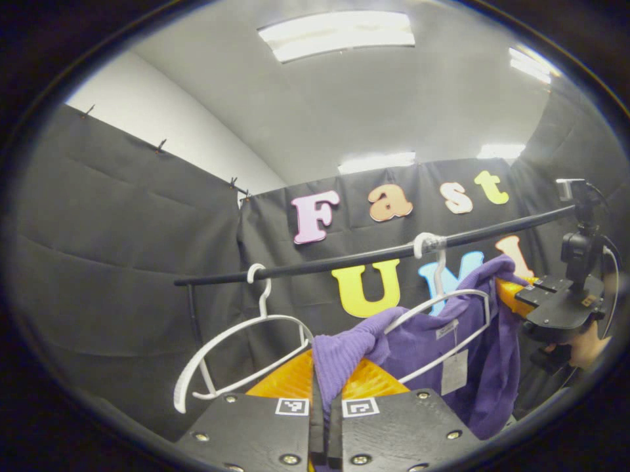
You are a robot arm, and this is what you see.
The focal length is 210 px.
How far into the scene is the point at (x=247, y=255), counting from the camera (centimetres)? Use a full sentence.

The point at (x=247, y=255) has a depth from the camera of 117.5 cm.

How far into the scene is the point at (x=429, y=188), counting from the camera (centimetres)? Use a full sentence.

The point at (x=429, y=188) has a depth from the camera of 99.0 cm.

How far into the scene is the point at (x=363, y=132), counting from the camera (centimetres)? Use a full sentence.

The point at (x=363, y=132) has a depth from the camera of 242.3 cm.

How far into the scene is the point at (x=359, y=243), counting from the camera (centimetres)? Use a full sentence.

The point at (x=359, y=243) has a depth from the camera of 99.2 cm.

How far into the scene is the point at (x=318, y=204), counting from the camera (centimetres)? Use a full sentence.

The point at (x=318, y=204) has a depth from the camera of 121.7 cm.

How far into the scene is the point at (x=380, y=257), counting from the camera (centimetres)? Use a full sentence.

The point at (x=380, y=257) has a depth from the camera of 26.5 cm.

